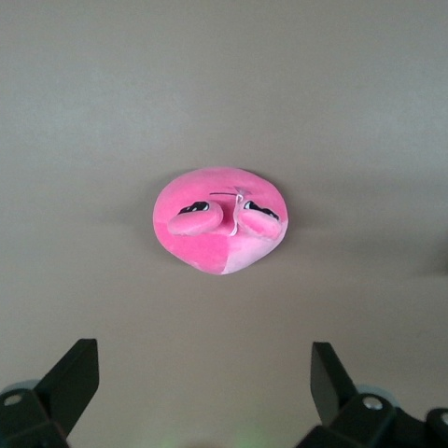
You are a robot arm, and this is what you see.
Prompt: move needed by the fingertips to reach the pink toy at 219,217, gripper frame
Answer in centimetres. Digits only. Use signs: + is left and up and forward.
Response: [-0.1, 5.3, 25.1]

